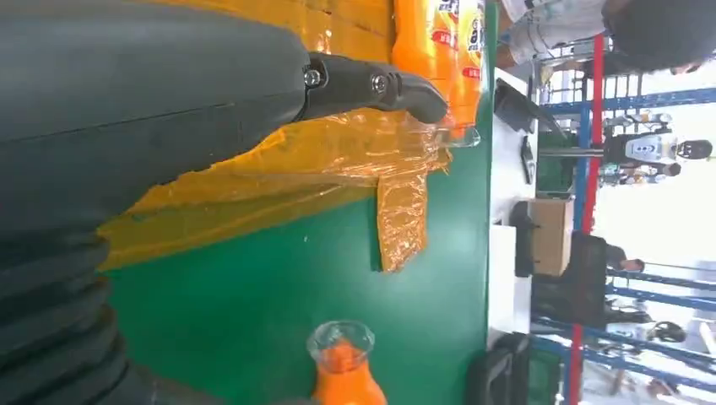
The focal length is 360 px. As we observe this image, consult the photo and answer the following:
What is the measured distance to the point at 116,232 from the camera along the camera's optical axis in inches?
8.04

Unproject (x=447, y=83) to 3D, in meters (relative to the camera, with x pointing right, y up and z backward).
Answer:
(0.095, 0.136, -0.406)

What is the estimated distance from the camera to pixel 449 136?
495 millimetres

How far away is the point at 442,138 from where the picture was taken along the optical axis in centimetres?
50.6

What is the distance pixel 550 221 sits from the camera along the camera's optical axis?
1011 mm

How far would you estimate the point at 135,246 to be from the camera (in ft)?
0.703

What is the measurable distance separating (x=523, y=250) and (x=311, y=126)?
0.752 meters

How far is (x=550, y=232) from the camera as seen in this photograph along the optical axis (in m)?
1.002

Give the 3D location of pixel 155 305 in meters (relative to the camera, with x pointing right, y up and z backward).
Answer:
(-0.131, -0.063, -0.226)

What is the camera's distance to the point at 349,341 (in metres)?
0.323

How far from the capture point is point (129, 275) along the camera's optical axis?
0.699 ft

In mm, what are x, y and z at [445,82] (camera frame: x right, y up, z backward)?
(91, 136, -401)

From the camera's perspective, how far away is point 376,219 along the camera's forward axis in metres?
0.416
